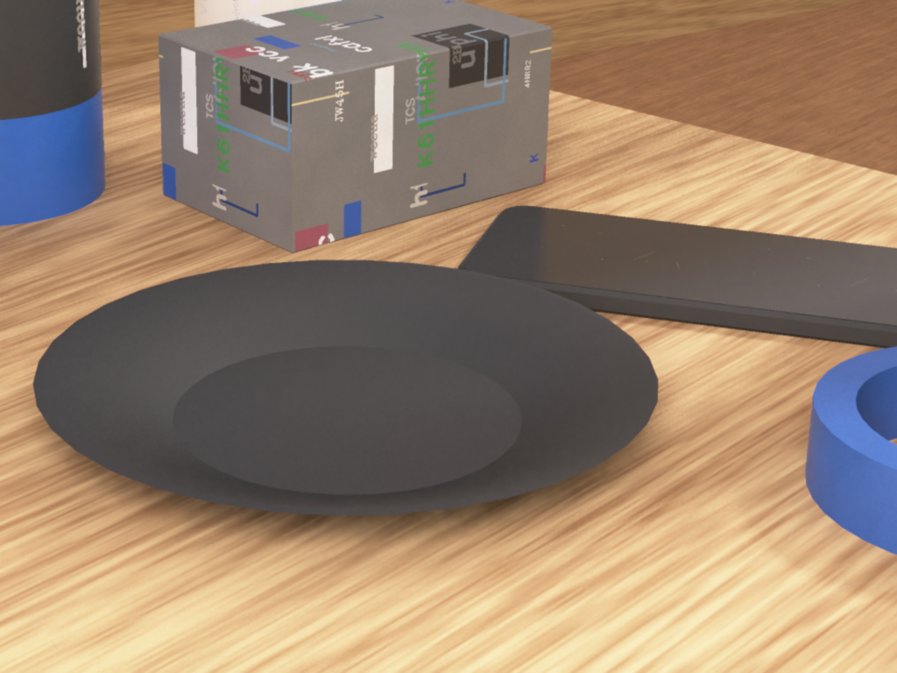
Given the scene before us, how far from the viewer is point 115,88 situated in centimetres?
93.5

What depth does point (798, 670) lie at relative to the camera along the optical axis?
1.648ft

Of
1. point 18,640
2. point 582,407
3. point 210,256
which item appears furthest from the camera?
point 210,256

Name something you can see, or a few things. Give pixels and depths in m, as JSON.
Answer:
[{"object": "plate", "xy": [345, 387], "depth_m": 0.636}]

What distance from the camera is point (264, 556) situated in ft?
1.795

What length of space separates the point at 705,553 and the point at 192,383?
6.74 inches

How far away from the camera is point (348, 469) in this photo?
586mm

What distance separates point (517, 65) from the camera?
0.797 metres

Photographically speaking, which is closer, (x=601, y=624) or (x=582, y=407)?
(x=601, y=624)

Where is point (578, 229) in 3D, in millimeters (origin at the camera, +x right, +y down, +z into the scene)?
(47, -39, 758)

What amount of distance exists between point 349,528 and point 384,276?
5.68 inches

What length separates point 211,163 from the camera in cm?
77.4

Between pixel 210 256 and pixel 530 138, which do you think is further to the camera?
pixel 530 138

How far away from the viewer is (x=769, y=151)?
87.5cm

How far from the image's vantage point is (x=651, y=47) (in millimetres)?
4534

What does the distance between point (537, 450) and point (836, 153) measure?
3.385 metres

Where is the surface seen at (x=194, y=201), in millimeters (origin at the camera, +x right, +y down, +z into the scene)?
(-95, -50, 789)

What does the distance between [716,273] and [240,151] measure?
17.6cm
